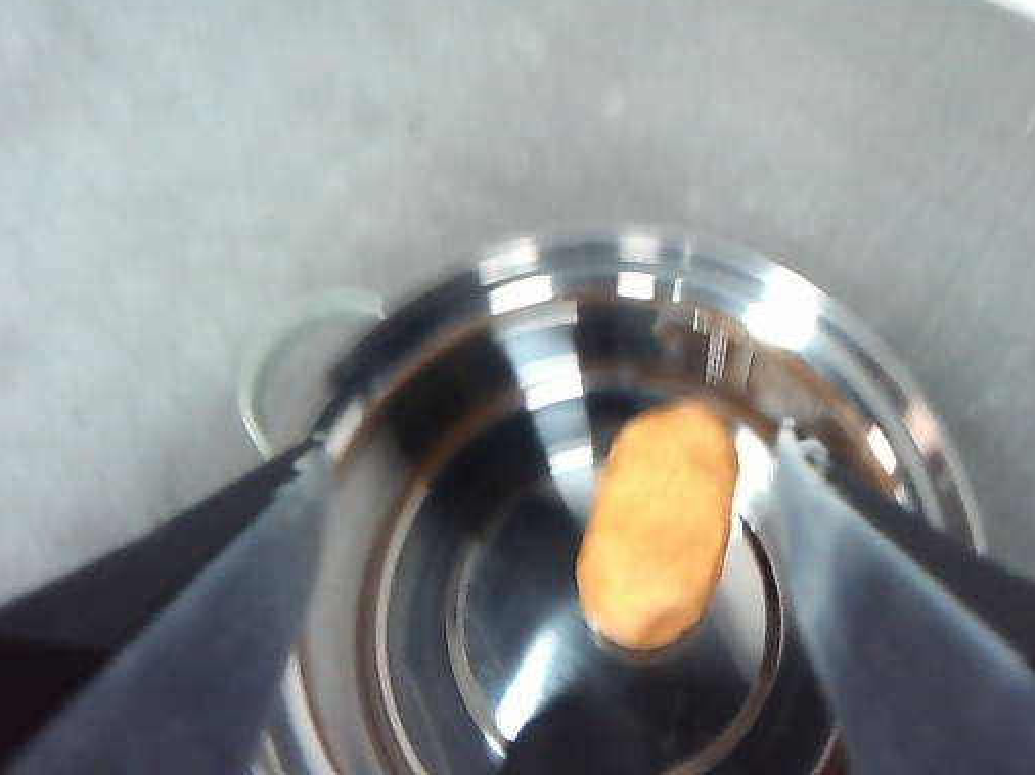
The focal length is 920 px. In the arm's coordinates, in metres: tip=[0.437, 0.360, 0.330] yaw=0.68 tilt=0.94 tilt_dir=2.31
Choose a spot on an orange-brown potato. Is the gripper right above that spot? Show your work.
Orange-brown potato: at (659, 524)
Spot straight below the gripper: (609, 714)
Gap right in the image ≈ 0.019 m
Gap up in the image ≈ 0.050 m
Image right, in the arm's axes = (cos(yaw), sin(yaw)) = (cos(0.68), sin(0.68)) = (0.778, 0.629)
Image up, in the arm's axes = (-sin(yaw), cos(yaw)) = (-0.629, 0.778)
Move = gap right · image right + gap up · image up = 0.019 · (0.778, 0.629) + 0.050 · (-0.629, 0.778) = (-0.017, 0.051) m
New position = tip + move = (0.437, 0.360) + (-0.017, 0.051) = (0.420, 0.411) m
Distance to move = √((-0.017)² + 0.051²) = 0.054 m
Lined up (within 0.02 m)? 0.054 ≥ 0.02, so no
